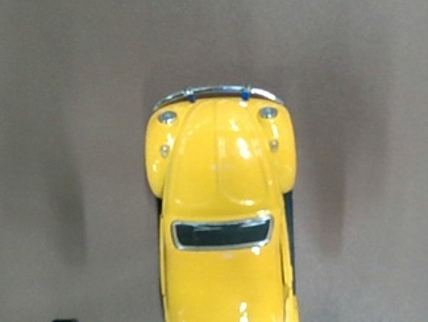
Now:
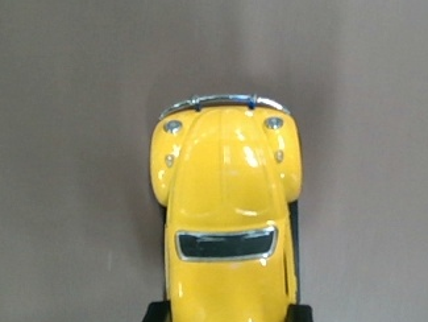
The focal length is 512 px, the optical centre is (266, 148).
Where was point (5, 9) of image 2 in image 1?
[22, 128]
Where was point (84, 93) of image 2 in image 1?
[94, 203]
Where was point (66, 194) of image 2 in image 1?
[76, 293]
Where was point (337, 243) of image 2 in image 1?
out of view
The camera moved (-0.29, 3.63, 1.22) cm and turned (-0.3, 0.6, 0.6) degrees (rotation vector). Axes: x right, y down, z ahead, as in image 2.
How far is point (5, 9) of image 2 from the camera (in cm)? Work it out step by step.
In image 1: (22, 128)
Lens distortion: small
With the camera's turn undone = (22, 128) rotated by (0.3, -0.6, -0.6) degrees = (15, 128)
Disparity in y = 128 - 9 = 119 px
Pixels from centre = 128 - 148 = -20 px
Depth = (focal length × move down - pixels from centre × move ahead) / disparity = (512 × 3.63 - (-20) × 1.22) / 119 = (1858.56 - (-24.4)) / 119 = 1882.96 / 119 = 15.8 cm
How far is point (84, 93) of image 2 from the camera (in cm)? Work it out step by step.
In image 1: (94, 203)
Lens distortion: small
With the camera's turn undone = (94, 203) rotated by (0.3, -0.6, -0.6) degrees = (89, 202)
Disparity in y = 202 - 93 = 109 px
Pixels from centre = 202 - 148 = 54 px
Depth = (focal length × move down - pixels from centre × move ahead) / disparity = (512 × 3.63 - 54 × 1.22) / 109 = (1858.56 - 65.88) / 109 = 1792.68 / 109 = 16.4 cm
